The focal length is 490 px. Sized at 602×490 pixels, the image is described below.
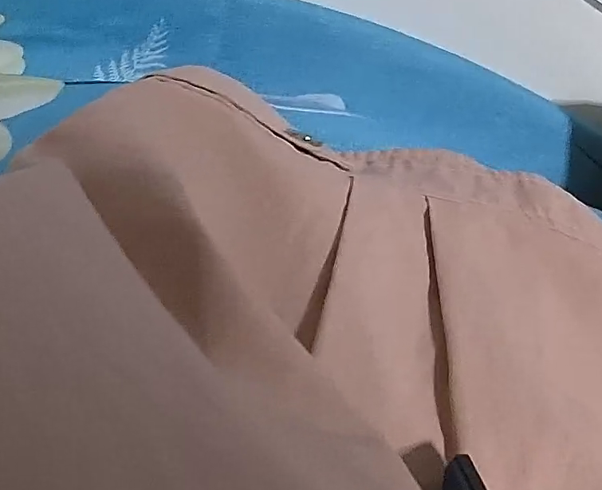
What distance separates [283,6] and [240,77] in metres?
0.054

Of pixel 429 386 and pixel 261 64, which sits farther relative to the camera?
pixel 261 64

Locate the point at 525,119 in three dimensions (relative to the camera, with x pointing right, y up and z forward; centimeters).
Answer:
(16.0, 9.8, 32.5)

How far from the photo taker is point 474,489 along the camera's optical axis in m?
0.084

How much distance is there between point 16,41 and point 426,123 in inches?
11.20

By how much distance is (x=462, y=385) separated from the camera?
0.116 meters

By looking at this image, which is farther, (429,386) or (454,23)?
(454,23)

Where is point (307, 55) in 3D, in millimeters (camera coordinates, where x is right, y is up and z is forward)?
(3, 123, 299)

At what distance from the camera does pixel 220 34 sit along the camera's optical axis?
0.951 feet

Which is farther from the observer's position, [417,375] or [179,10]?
[179,10]

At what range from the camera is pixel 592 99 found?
1.077 feet

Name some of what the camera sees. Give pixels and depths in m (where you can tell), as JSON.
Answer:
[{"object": "dusty-pink shirt", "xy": [551, 340]}, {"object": "blue flower-print bed sheet", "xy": [198, 29], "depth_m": 0.287}]

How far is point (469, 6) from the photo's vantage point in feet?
0.963

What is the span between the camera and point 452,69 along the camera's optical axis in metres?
0.310

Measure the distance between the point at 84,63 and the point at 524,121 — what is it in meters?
0.303

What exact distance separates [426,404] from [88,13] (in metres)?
0.303

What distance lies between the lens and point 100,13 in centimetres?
27.4

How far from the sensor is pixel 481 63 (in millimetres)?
321
